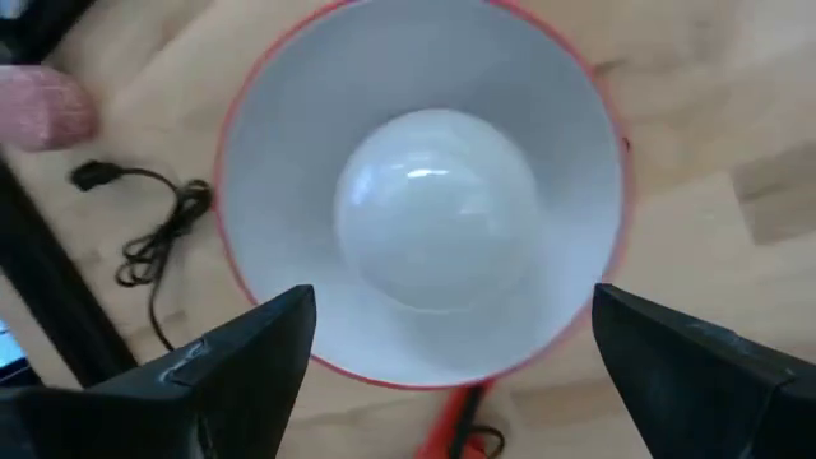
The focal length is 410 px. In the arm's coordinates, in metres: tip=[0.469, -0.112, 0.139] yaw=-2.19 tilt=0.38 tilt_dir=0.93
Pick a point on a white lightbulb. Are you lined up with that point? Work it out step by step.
White lightbulb: pixel (434, 209)
Going straight down, the gripper lands at: (461, 289)
Offset right in the picture: about -0.008 m
Offset up in the picture: about 0.022 m
Picture right, in the arm's axes = (cos(yaw), sin(yaw)) = (cos(-2.19), sin(-2.19)) = (-0.580, -0.814)
Picture up, in the arm's axes = (-sin(yaw), cos(yaw)) = (0.814, -0.580)
Move = offset right * picture right + offset up * picture up = -0.008 * (-0.580, -0.814) + 0.022 * (0.814, -0.580) = (0.023, -0.006) m
New position = tip + move = (0.469, -0.112) + (0.023, -0.006) = (0.492, -0.118) m
Distance to move = sqrt(0.023^2 + (-0.006)^2) = 0.024 m
Lined up (within 0.02 m)? 0.024 >= 0.02, so no
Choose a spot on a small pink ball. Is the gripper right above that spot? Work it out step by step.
Small pink ball: pixel (46, 105)
Going straight down, the gripper lands at: (461, 289)
Offset right in the picture: about -0.351 m
Offset up in the picture: about 0.036 m
Picture right, in the arm's axes = (cos(yaw), sin(yaw)) = (cos(-2.19), sin(-2.19)) = (-0.580, -0.814)
Picture up, in the arm's axes = (-sin(yaw), cos(yaw)) = (0.814, -0.580)
Move = offset right * picture right + offset up * picture up = -0.351 * (-0.580, -0.814) + 0.036 * (0.814, -0.580) = (0.233, 0.265) m
New position = tip + move = (0.469, -0.112) + (0.233, 0.265) = (0.702, 0.153) m
Distance to move = sqrt(0.233^2 + 0.265^2) = 0.353 m
Lined up (within 0.02 m)? 0.353 >= 0.02, so no
